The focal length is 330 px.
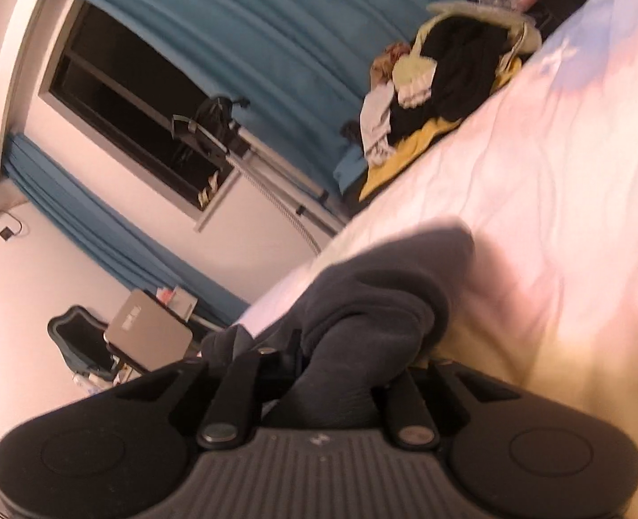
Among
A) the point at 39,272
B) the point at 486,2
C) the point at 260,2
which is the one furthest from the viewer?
the point at 39,272

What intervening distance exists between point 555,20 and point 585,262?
81.1cm

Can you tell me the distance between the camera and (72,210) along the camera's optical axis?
1.73m

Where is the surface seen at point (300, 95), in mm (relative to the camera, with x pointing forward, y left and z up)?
(1324, 83, 711)

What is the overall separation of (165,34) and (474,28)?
126.4cm

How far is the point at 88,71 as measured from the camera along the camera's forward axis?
54.25 inches

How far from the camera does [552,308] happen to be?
178 millimetres

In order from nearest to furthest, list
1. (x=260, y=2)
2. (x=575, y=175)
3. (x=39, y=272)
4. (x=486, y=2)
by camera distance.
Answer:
(x=575, y=175) → (x=486, y=2) → (x=260, y=2) → (x=39, y=272)

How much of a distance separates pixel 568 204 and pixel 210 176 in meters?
1.81

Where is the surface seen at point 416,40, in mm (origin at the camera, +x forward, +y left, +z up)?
(892, -321, 719)

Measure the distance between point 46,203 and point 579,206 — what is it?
2.56m

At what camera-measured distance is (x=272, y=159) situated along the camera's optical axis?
1182mm

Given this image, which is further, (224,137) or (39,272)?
(39,272)

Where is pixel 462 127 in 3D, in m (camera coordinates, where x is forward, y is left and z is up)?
(0.403, -0.198, 0.182)

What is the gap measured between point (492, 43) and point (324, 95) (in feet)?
2.53

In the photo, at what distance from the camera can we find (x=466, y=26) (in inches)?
29.60

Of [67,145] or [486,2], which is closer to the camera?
[486,2]

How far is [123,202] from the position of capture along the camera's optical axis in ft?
5.83

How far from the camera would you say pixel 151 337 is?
1254 mm

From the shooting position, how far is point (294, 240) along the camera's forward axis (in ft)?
5.91

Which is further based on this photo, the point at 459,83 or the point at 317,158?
the point at 317,158

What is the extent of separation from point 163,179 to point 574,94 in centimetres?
196.0

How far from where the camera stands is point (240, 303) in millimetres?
2085
